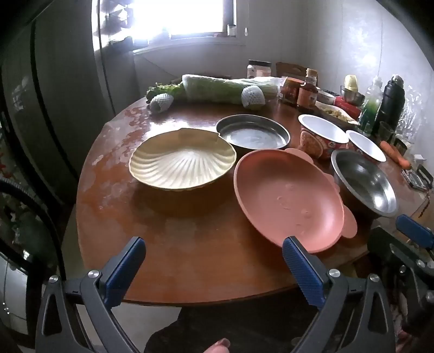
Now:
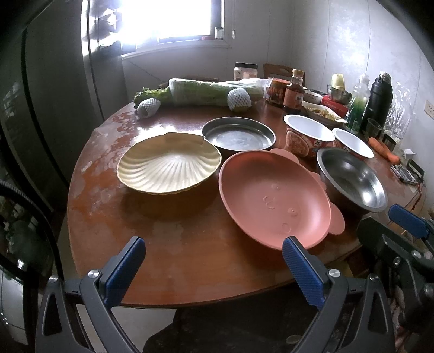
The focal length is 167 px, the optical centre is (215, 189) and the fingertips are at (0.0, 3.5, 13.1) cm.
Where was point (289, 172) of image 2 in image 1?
[303, 173]
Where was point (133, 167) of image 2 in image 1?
[146, 161]
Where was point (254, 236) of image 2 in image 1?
[269, 236]
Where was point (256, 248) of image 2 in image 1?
[270, 248]
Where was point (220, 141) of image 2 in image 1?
[234, 139]
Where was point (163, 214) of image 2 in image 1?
[176, 211]
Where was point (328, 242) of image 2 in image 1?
[339, 246]
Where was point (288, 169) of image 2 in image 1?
[302, 169]
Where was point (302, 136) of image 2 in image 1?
[316, 136]
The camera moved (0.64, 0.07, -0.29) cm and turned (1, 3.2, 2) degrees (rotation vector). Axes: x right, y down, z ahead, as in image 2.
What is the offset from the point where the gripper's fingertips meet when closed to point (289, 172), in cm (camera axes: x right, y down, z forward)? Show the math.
Match in image 1: (303, 173)
Lens distortion: too large to triangulate
Depth by eye ≈ 22.5 cm
Right of the camera ≈ 10.7 cm
Down from the camera ≈ -2.5 cm
Offset = (right, down, depth) − fingertips = (10.7, -2.5, 22.5) − (0.0, 3.5, 13.1) = (10.7, -6.0, 9.4) cm
Between the fingers? no
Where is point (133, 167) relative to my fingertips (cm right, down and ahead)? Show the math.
Match in image 1: (146, 161)
Lens distortion: small
Without the rotation = (146, 161) rotated by (-1, -3.2, -2) degrees = (134, 166)
Disparity in x = 134 − 133 = 1 px, too small to triangulate
Depth by eye ≈ 23.2 cm
Right of the camera ≈ -12.6 cm
Down from the camera ≈ -3.5 cm
Offset = (right, down, depth) − fingertips = (-12.6, -3.5, 23.2) − (0.0, 3.5, 13.1) = (-12.6, -7.0, 10.1) cm
Between the fingers? no
